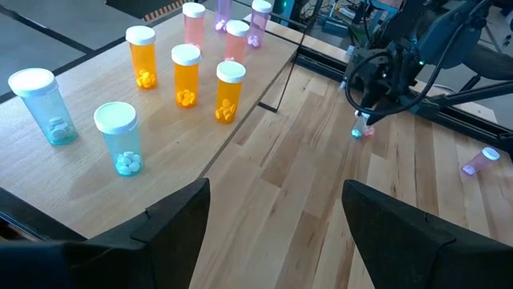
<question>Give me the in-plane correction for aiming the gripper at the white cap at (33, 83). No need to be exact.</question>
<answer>Left 17 centimeters; up 4 centimeters</answer>
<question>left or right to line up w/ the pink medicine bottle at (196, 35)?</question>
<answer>Left</answer>
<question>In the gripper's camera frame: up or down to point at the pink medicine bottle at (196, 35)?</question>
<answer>Up</answer>
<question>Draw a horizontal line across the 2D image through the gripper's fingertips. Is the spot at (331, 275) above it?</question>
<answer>No</answer>
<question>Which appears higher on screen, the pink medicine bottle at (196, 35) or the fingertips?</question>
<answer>The pink medicine bottle at (196, 35)</answer>
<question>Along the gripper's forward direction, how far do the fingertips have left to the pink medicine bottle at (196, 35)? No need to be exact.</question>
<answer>27 centimeters</answer>
